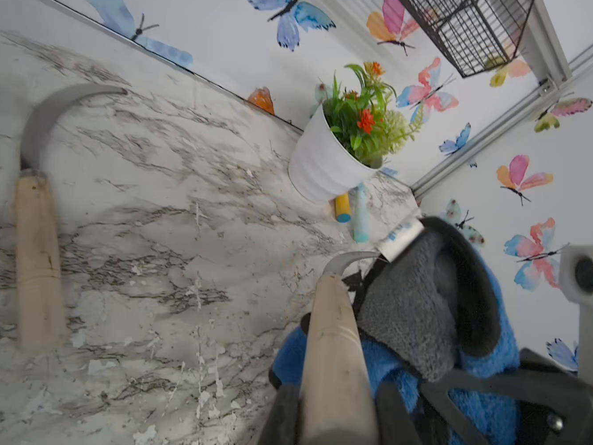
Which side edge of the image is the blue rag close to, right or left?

Right

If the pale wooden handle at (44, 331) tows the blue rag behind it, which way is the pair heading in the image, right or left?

Left

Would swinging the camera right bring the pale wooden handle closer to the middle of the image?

No

